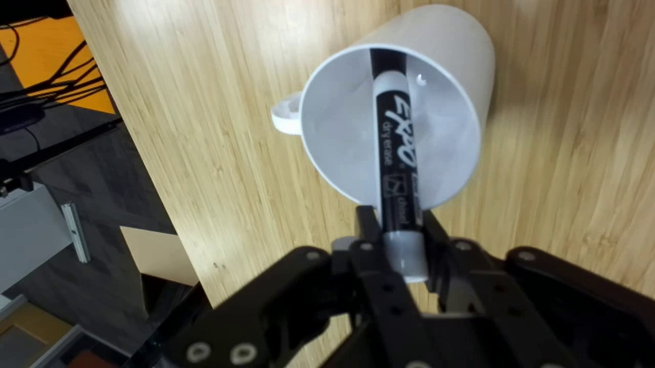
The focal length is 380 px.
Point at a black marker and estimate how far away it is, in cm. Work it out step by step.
Location: (399, 207)
Endpoints: (377, 167), (417, 163)
Apparent span = √((417 - 377)² + (167 - 163)²) = 40 px
True span ≈ 1.6 cm
Distance from the camera = focal length · true span / apparent span = 380 · 1.6 / 40 = 15.2 cm
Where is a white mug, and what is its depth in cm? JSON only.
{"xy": [435, 32], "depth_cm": 14.6}
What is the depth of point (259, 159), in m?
0.299
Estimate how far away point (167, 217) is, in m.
1.805
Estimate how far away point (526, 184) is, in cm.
21.8
